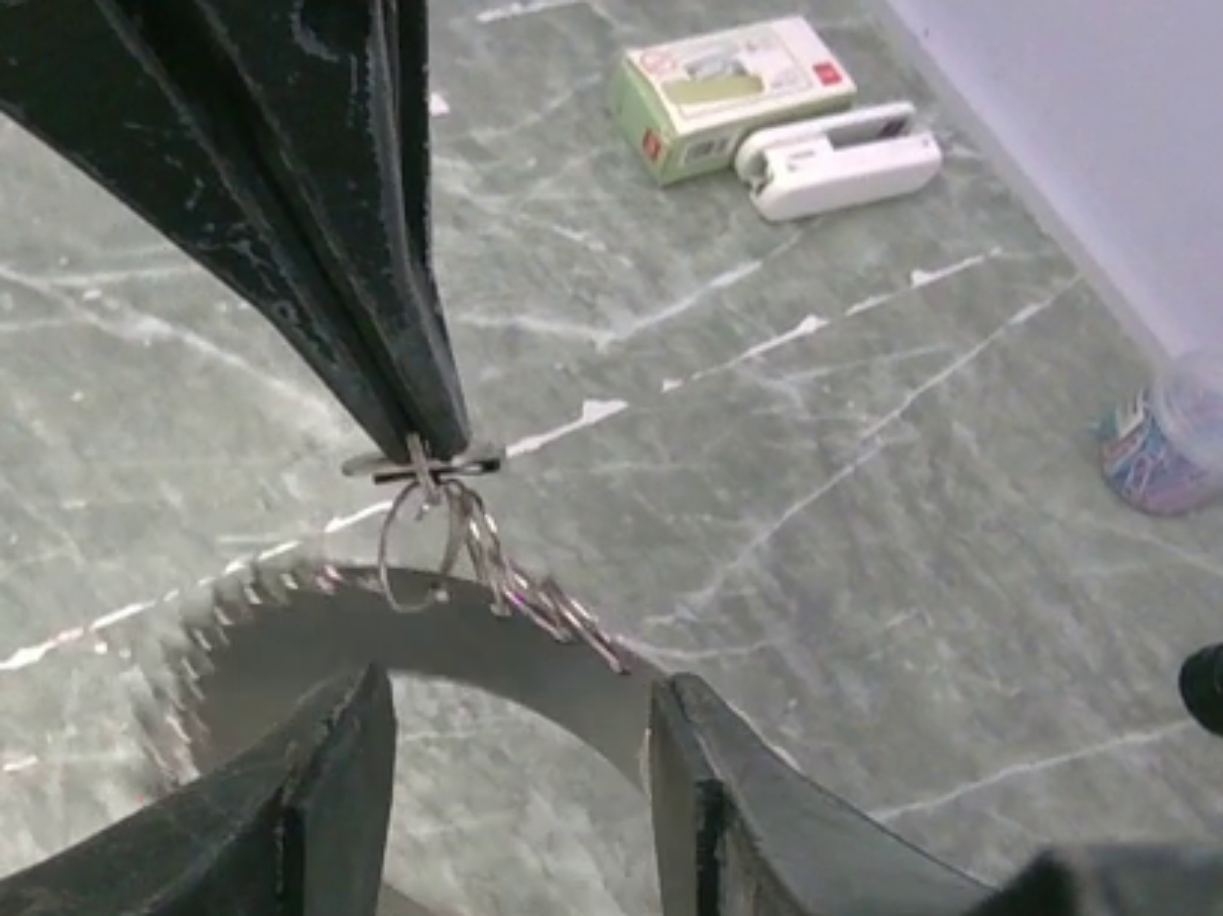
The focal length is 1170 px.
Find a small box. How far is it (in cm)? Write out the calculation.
Pixel: (688, 96)
Edges: (621, 124), (839, 65)
Size in the image = sqrt((839 - 621)^2 + (124 - 65)^2) = 226 px
Physical size ≈ 11.6 cm
Depth = focal length * physical size / size in the image = 1170 * 11.6 / 226 = 60.1 cm
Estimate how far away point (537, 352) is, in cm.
51.4
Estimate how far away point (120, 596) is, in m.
0.43
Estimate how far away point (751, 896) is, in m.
0.08
